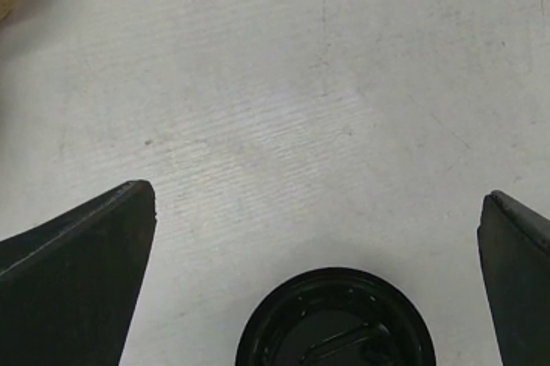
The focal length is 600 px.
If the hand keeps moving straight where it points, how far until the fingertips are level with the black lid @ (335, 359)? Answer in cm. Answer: 1.3
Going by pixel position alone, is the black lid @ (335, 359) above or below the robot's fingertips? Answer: below
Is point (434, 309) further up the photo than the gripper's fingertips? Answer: no
